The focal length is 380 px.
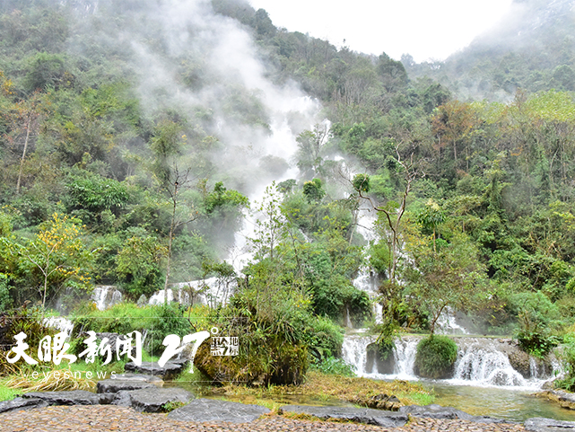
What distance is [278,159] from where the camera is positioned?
35.1 meters

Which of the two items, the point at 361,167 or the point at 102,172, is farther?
the point at 361,167

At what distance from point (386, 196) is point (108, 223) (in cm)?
1833

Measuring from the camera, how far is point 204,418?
446cm

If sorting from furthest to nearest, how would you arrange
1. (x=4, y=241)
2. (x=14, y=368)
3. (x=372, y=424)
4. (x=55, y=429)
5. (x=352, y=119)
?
(x=352, y=119) > (x=4, y=241) > (x=14, y=368) > (x=372, y=424) > (x=55, y=429)

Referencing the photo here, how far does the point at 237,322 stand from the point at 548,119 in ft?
88.3

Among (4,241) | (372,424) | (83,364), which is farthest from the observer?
(4,241)

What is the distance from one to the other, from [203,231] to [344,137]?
17701mm

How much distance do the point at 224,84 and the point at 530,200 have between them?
34620mm

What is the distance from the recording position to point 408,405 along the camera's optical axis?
237 inches

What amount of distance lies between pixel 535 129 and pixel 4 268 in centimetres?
2946

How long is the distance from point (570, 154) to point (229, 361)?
25820 mm

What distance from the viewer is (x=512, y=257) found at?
65.6ft

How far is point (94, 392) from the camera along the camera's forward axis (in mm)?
6054

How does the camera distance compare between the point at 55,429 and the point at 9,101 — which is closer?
the point at 55,429

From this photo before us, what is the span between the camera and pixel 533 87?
42649 mm

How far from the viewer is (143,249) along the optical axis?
17368mm

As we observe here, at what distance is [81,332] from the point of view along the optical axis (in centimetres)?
980

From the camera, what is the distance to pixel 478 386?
1000cm

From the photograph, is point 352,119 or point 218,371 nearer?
point 218,371

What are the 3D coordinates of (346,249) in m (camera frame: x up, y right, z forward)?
(-1.52, 2.71, 17.55)

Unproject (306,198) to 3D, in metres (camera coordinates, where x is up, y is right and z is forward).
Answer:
(1.15, 1.27, 25.84)

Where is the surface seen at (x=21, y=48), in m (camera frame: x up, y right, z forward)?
(16.21, -25.79, 37.44)
